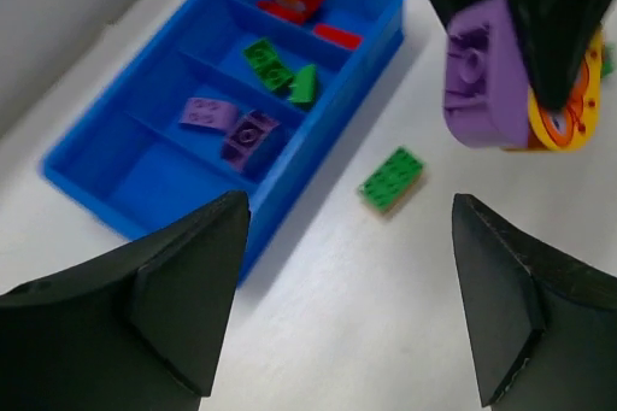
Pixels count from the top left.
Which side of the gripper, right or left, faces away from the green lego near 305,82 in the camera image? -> Right
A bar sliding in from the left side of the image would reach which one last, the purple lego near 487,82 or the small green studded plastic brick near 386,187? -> The purple lego
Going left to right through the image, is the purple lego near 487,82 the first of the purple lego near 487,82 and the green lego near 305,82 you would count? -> No
